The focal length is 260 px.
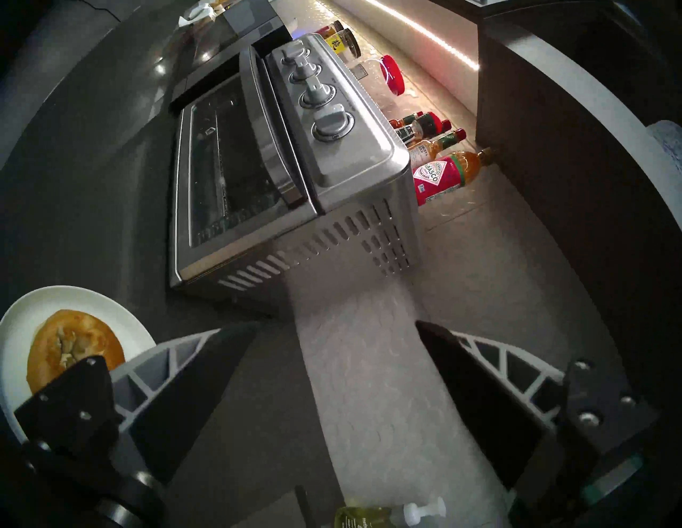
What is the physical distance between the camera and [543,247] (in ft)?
1.58

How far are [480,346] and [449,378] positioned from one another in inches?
0.76

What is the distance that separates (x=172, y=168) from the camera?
448 millimetres

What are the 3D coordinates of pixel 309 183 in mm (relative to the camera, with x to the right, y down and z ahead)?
(-30, -82, 282)

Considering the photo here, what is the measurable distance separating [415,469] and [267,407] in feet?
1.03

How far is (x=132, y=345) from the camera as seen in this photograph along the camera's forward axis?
0.24m

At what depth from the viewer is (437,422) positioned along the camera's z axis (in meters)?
0.46

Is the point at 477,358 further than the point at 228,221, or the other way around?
the point at 228,221

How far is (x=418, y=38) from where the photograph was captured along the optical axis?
2.187ft

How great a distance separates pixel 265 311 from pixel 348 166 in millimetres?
360

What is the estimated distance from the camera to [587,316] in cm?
40.5

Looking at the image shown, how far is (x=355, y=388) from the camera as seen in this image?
1.781 feet

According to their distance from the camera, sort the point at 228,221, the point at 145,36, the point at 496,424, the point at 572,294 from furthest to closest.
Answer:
1. the point at 145,36
2. the point at 572,294
3. the point at 228,221
4. the point at 496,424

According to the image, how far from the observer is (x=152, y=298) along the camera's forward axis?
0.30 metres

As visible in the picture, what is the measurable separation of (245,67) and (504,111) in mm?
467

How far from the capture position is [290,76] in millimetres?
356

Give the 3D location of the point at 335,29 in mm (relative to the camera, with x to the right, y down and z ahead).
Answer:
(-7, -731, 729)

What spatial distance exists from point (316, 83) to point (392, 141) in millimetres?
132

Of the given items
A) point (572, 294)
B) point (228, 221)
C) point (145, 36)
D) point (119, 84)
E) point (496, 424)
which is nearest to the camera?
point (496, 424)

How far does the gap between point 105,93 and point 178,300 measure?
0.37 metres

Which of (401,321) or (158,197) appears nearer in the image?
(158,197)

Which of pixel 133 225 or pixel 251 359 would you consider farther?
pixel 251 359

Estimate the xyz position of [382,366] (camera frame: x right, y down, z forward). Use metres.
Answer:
(0.097, 0.231, 0.539)
